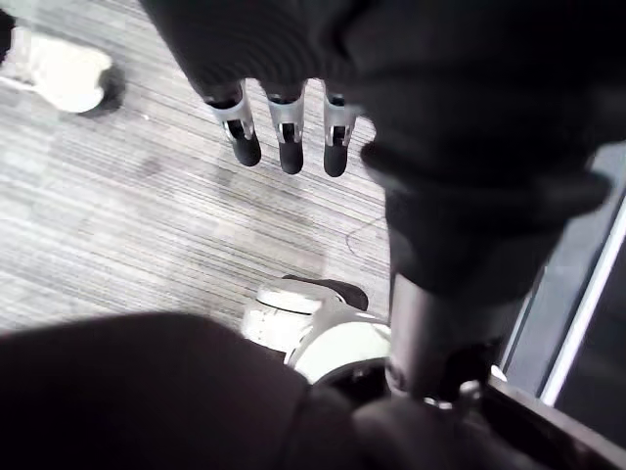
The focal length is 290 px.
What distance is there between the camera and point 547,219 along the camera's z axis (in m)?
0.060

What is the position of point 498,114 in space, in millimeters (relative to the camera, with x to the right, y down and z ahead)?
(30, -22, 51)

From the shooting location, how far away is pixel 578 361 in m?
0.491

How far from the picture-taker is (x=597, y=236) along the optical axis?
0.489 metres

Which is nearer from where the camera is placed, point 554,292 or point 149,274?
point 554,292

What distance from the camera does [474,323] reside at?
0.078 m

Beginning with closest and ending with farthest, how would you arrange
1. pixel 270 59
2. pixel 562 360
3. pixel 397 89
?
pixel 397 89
pixel 270 59
pixel 562 360

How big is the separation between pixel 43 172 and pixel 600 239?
0.985 m

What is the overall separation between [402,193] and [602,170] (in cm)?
60.9

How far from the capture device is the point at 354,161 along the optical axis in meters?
0.580

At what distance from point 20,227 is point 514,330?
906 millimetres

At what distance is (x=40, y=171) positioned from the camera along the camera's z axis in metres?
0.546

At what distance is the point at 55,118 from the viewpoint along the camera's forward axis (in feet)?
1.779

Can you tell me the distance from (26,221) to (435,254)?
2.473 ft

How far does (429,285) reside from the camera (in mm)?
74

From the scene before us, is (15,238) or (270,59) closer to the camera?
(270,59)

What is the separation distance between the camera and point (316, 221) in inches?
22.94

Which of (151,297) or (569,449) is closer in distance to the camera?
(569,449)

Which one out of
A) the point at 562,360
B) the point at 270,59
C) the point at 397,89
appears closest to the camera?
the point at 397,89

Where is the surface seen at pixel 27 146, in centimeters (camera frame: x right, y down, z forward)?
(-54.4, -17.8, 54.1)

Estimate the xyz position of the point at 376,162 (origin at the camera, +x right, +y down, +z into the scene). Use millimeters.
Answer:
(12, -19, 68)

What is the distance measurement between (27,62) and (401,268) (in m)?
0.756

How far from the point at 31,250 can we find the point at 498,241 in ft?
2.502
